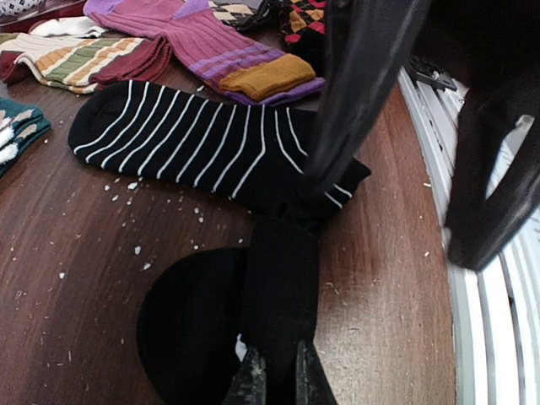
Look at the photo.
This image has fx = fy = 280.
Input: Looking at a see-through print of this image from behind, is the tan sock at pixel <263, 80> to the left or right of the striped sock at pixel <147, 130>?
Output: Left.
Input: Which side of the striped sock at pixel <147, 130>, left or right in the image, would need padding to protect it from a sideways knock against the tan sock at pixel <263, 80>?
Output: Right.
